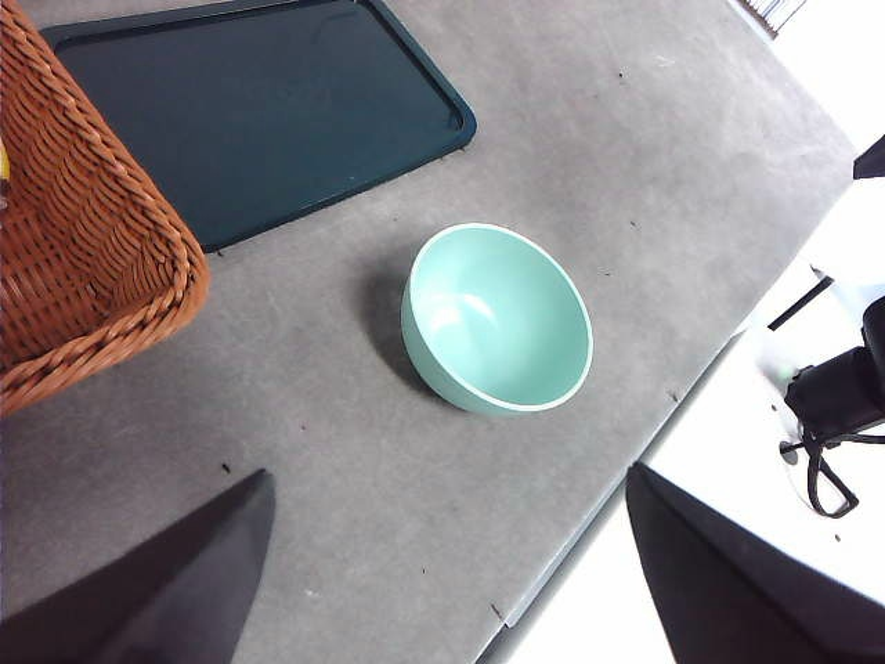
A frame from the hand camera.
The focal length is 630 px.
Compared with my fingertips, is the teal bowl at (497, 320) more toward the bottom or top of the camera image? top
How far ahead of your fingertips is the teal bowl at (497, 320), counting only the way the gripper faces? 29 centimetres
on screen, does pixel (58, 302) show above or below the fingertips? above
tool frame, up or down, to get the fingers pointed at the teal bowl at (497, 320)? down
